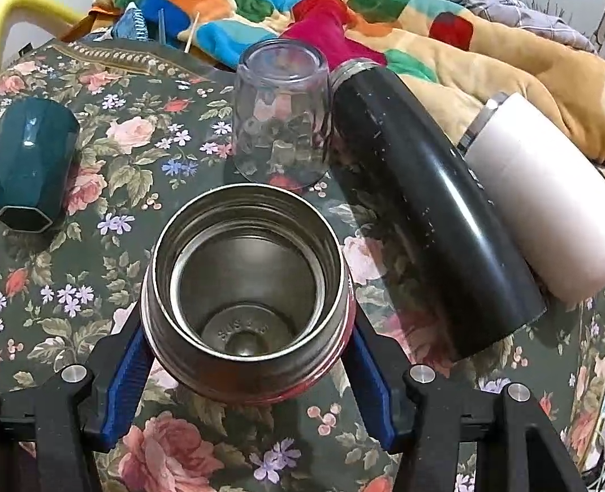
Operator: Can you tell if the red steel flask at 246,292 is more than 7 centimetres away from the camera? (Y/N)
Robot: Y
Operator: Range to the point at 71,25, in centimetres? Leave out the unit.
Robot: 97.4
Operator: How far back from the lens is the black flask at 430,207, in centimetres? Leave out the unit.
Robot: 17.9
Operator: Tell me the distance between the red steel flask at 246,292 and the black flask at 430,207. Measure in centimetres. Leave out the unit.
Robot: 11.6
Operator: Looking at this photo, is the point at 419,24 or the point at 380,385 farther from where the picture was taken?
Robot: point at 419,24
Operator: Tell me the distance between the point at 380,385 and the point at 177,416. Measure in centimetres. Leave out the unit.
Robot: 13.8
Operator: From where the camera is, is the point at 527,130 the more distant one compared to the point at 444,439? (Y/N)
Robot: Y
